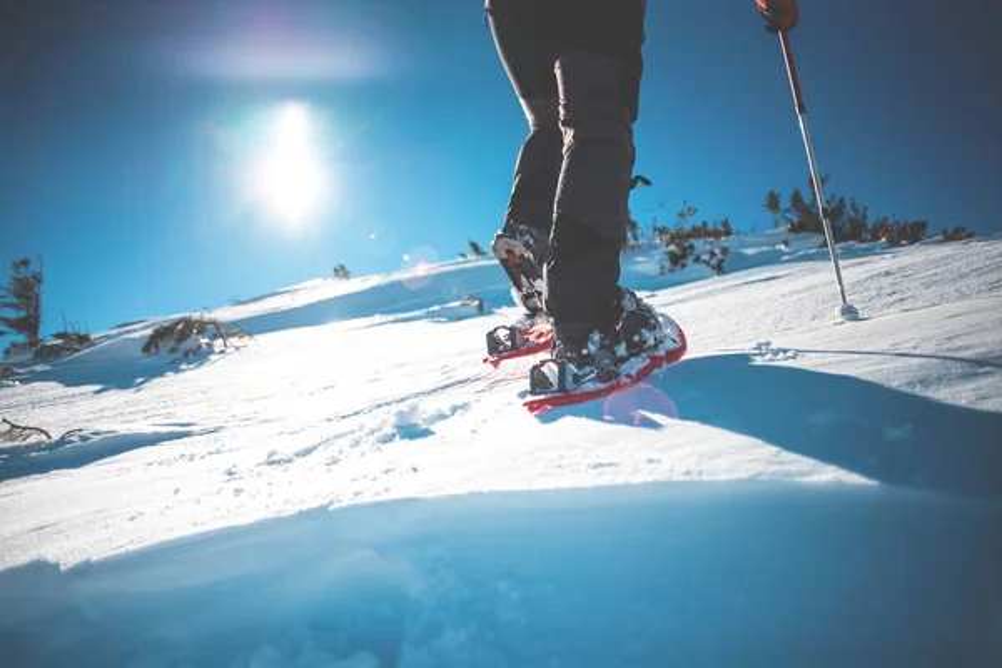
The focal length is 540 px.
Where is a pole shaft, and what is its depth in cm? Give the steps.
Location: (810, 157)
Opposite edges: (780, 30), (844, 304)
Span in pixels = √((844 - 780)² + (304 - 30)²) = 281 px
True span ≈ 91.0 cm
Depth = focal length × true span / span in pixels = 540 × 91.0 / 281 = 174.9 cm
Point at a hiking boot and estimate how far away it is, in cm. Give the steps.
Location: (523, 263)
Opposite edges: (515, 222), (535, 314)
Span in pixels = √((535 - 515)² + (314 - 222)²) = 94 px
True span ≈ 28.9 cm
Depth = focal length × true span / span in pixels = 540 × 28.9 / 94 = 166.0 cm
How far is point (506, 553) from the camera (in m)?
0.771
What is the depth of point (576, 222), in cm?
127.1
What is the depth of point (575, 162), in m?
1.300
